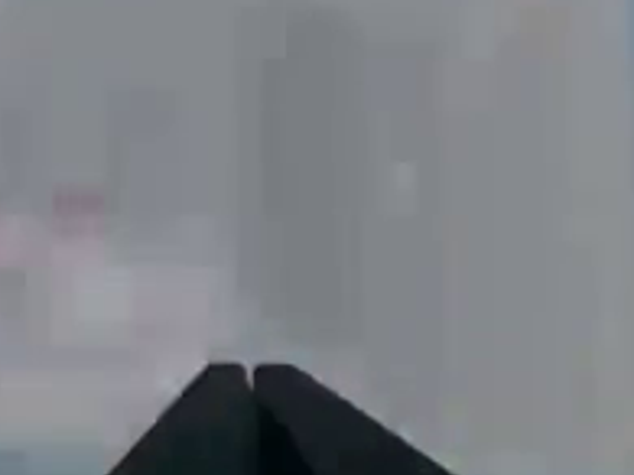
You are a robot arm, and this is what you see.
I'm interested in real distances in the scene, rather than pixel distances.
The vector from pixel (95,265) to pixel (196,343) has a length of 0.034 m.
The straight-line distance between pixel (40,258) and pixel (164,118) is 0.052 m.
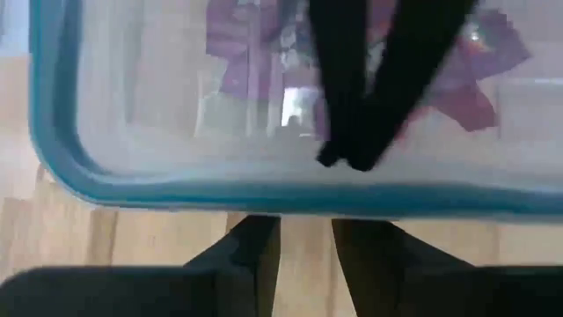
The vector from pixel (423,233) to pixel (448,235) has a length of 0.012 m.
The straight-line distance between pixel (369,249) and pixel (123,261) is 0.155 m.
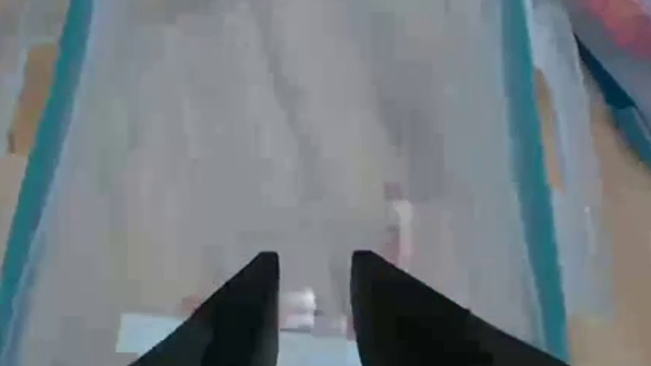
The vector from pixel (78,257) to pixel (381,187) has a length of 0.156 m.
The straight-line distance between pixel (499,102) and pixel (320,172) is 0.108 m.
